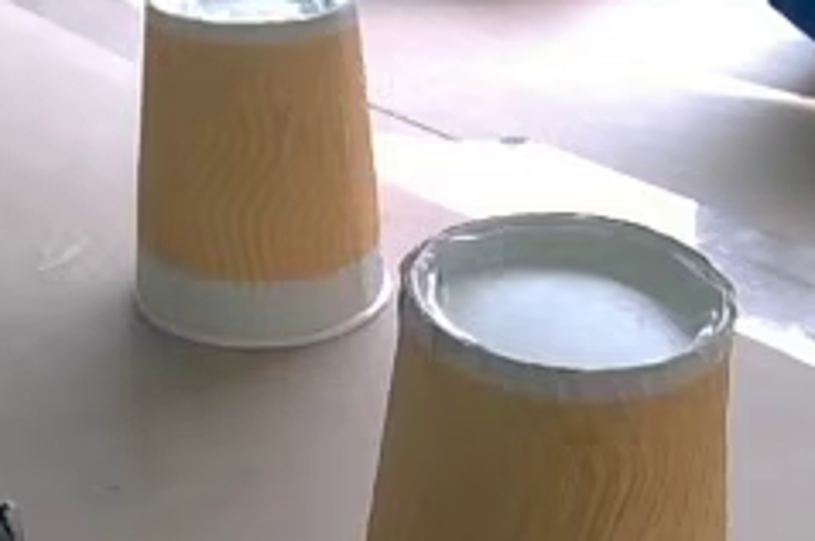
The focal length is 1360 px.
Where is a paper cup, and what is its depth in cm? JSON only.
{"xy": [251, 183], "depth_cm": 34.3}
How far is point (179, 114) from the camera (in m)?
0.34
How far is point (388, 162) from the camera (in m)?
0.45
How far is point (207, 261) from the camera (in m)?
0.35
